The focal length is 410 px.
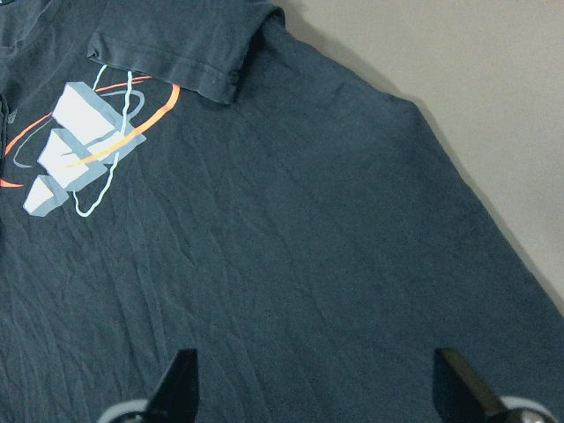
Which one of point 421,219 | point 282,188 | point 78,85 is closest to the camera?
point 421,219

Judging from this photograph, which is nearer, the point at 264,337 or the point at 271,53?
the point at 264,337

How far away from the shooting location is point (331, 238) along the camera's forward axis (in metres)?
0.304

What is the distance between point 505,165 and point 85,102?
414 millimetres

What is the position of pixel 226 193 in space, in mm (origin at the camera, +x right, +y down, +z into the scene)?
(-48, -14, 351)

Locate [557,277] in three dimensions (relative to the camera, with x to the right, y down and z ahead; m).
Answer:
(0.164, 0.040, 0.242)

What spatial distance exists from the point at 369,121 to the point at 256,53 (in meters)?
0.133

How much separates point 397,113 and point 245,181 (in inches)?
5.30

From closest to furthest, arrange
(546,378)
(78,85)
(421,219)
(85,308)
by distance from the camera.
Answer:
(546,378) → (421,219) → (85,308) → (78,85)

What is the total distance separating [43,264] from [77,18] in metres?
0.291

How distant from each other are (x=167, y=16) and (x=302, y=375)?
0.355m

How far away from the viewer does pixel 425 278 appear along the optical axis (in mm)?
270

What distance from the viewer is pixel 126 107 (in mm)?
421

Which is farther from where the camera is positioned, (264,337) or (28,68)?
(28,68)

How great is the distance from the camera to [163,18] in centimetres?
40.5

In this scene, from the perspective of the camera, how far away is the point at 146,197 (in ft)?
1.252

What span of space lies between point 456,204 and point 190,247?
21.3 cm

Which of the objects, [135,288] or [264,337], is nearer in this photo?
[264,337]

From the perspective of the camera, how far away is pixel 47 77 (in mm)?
487

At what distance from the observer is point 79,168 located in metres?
0.424

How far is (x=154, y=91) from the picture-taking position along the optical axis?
1.352 ft

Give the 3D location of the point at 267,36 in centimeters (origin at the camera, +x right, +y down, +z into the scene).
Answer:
(-1.3, -15.7, 36.8)

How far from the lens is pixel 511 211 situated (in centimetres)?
26.0
